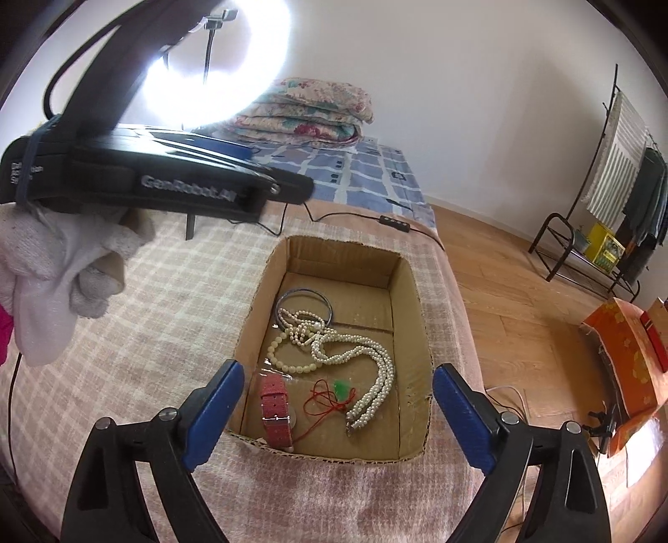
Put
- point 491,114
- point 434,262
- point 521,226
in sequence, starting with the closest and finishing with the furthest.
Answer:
point 434,262, point 491,114, point 521,226

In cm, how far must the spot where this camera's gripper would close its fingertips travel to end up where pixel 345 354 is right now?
15.5

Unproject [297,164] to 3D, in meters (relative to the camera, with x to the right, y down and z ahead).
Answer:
(-0.135, -0.432, 0.807)

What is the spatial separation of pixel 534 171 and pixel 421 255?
5.394ft

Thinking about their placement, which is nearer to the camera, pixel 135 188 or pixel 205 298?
pixel 135 188

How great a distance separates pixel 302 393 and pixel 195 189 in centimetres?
21.9

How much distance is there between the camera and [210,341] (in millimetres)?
271

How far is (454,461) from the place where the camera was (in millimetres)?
204

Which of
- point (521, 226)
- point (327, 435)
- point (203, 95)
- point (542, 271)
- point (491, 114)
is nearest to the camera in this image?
point (327, 435)

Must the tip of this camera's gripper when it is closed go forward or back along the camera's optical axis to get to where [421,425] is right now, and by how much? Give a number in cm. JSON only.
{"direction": "forward", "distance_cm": 6.4}

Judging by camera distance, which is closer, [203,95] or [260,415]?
[260,415]

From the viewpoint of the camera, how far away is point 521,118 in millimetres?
1039

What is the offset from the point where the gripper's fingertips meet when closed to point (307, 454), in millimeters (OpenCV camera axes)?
(-27, 114, 71)

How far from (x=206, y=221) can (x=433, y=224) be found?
0.54m

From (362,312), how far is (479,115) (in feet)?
5.23

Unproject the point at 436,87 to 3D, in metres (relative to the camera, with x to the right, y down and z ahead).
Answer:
(0.584, -1.185, 1.070)

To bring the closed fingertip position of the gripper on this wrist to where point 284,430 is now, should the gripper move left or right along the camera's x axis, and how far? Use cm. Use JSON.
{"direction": "left", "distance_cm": 4.1}

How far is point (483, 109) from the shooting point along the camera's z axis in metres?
1.08

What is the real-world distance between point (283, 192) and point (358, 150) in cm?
115.7

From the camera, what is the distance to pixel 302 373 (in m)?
0.26

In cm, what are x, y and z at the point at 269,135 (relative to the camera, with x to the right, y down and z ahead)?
(-29.9, -69.7, 98.0)

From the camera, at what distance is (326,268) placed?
0.36 metres

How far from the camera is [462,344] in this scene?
13.40 inches

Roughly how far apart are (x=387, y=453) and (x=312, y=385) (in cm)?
10.4

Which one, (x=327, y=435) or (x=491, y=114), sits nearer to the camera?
(x=327, y=435)

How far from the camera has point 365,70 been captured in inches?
42.05

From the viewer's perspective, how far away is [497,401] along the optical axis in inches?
24.39
